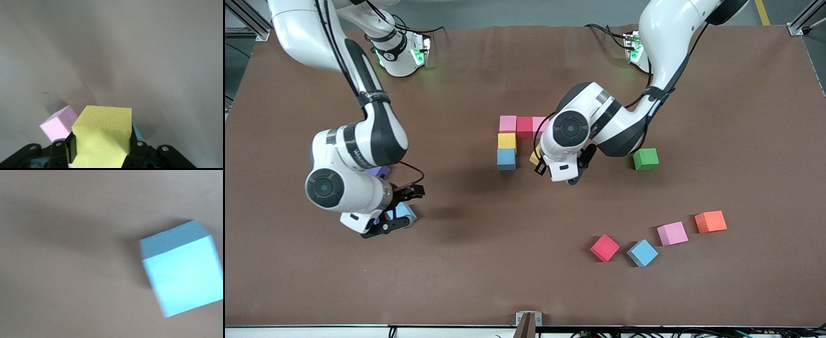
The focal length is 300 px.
Query: what depth is the light blue block at (185, 269) at
Answer in mm.
Result: Estimated at 267 millimetres.
Query: distance from camera to the spot at (20, 260)? Answer in mm.
Result: Depth: 335 millimetres.
Query: Find the distance between the spot at (121, 207) and the camera. Answer in mm.
Result: 308 millimetres.
Query: how far the spot at (121, 207) from the light blue block at (185, 269)
Answer in mm.
Result: Around 91 millimetres.
Query: Quick one: depth of the spot at (88, 307)? Answer in mm.
Result: Close to 350 millimetres.
Query: If I'm looking through this camera, how far away is the spot at (64, 299)? Answer in mm.
Result: Roughly 348 millimetres from the viewpoint.
